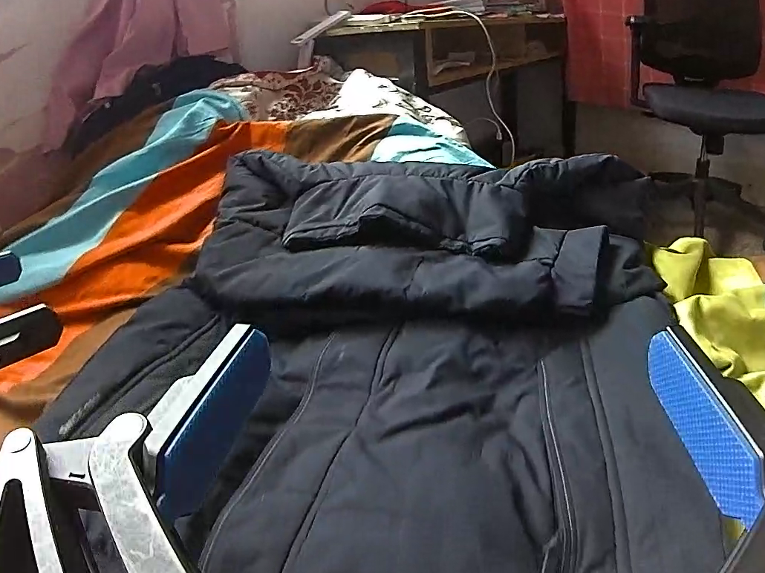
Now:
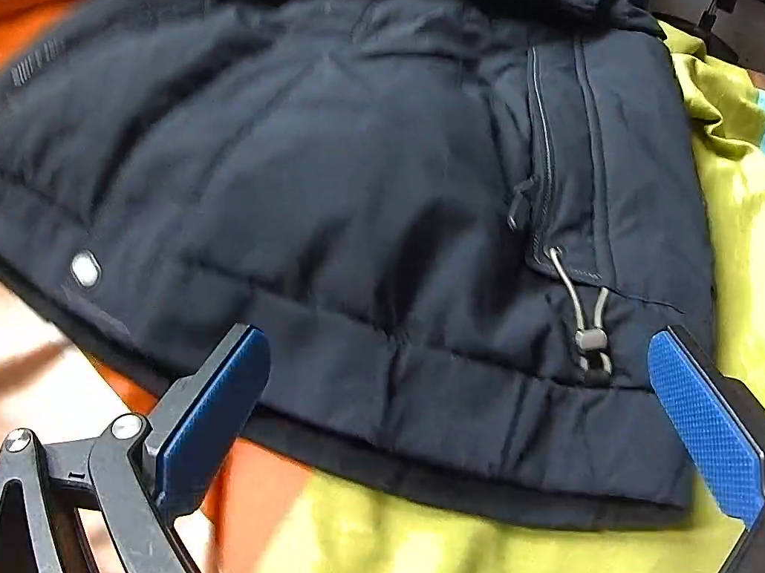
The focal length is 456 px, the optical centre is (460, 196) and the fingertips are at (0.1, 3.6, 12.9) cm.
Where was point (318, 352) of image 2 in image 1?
out of view
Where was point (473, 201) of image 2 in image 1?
out of view
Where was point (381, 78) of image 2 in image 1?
[406, 465]
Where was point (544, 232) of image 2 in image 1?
out of view
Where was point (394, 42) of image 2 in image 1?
[410, 407]
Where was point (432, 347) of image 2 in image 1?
out of view
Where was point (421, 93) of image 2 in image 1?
[444, 480]
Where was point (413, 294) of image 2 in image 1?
out of view
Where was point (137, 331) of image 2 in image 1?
out of view
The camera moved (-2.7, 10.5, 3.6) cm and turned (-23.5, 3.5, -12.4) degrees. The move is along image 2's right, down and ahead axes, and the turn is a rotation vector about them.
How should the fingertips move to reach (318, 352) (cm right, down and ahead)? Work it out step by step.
In image 1: out of view, so can't triangulate
Depth ≈ 16.4 cm
Right of the camera ≈ -5.5 cm
Down from the camera ≈ 6.1 cm
From the fingertips = (right, down, depth) − fingertips = (-5.5, 6.1, 16.4) − (0.1, 3.6, 12.9) = (-5.6, 2.5, 3.5) cm
Would closing now pinch that exact spot? no
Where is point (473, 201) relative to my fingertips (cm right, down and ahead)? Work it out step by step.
In image 1: out of view, so can't triangulate
Depth ≈ 20.2 cm
Right of the camera = (x − centre x) × depth ÷ focal length = (473 − 460) × 20.2 ÷ 456 = 0.6 cm
Down from the camera = (y − centre y) × depth ÷ focal length = (201 − 196) × 20.2 ÷ 456 = 0.2 cm
From the fingertips = (right, down, depth) − fingertips = (0.6, 0.2, 20.2) − (0.1, 3.6, 12.9) = (0.5, -3.4, 7.3) cm
Would closing now pinch that exact spot? no
